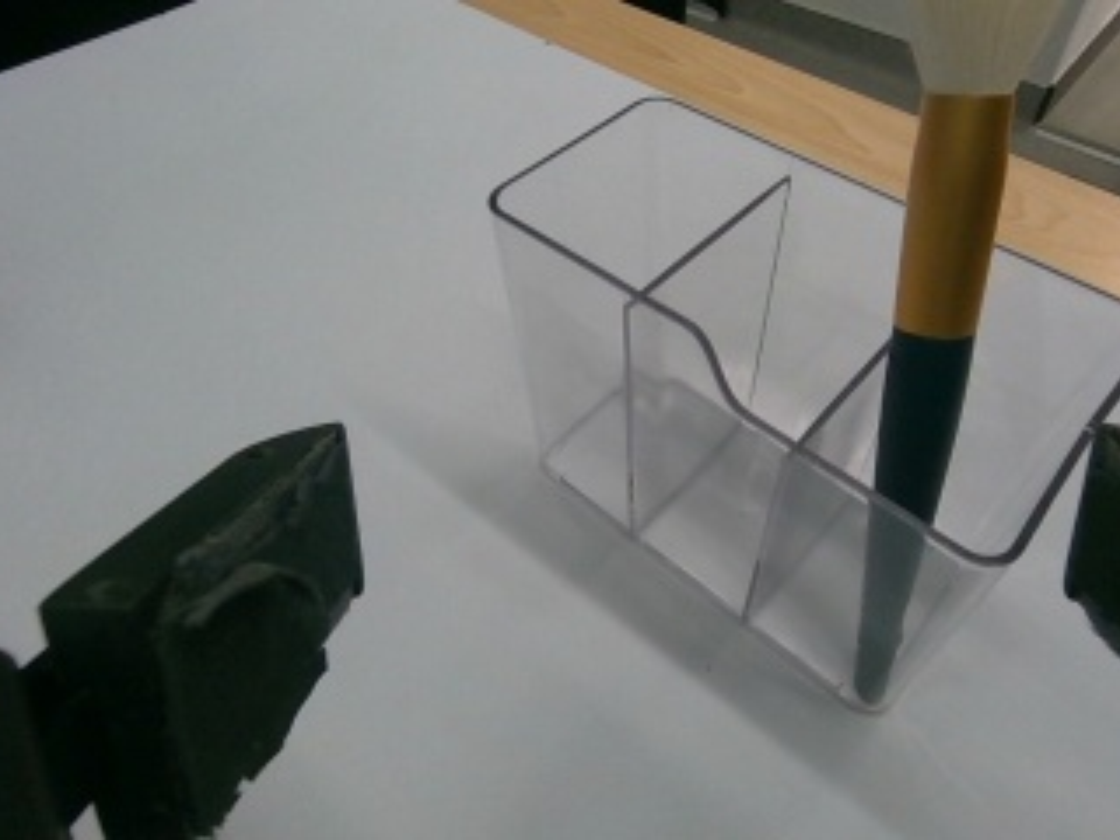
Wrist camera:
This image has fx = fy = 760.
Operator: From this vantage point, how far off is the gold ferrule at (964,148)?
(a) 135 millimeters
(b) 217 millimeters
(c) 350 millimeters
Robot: a
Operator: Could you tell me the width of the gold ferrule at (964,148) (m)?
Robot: 0.016 meters
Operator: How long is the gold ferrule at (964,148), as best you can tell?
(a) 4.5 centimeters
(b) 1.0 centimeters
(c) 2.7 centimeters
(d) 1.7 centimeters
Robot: a
